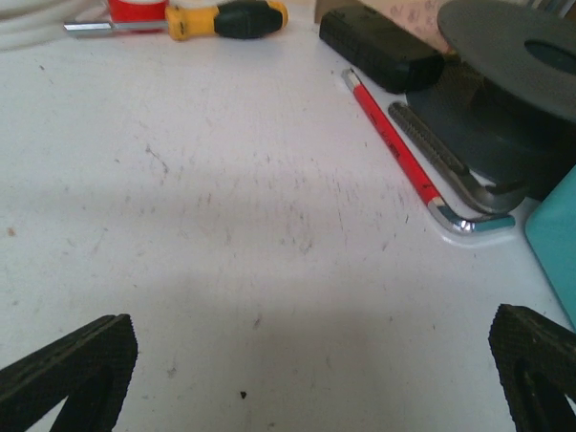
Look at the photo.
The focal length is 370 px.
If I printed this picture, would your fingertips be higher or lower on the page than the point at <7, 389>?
The fingertips are higher in the picture.
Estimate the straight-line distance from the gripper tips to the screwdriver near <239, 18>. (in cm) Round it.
Looks like 31 centimeters.
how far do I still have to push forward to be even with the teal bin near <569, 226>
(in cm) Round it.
Looks like 11 centimeters.
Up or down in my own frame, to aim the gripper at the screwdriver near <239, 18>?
Move the gripper up.
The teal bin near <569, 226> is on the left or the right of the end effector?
Right, judging by the image.
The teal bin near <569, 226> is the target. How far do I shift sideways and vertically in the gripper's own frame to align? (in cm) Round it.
Go 15 centimeters right and 4 centimeters down.
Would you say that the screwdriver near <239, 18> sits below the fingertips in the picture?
No.
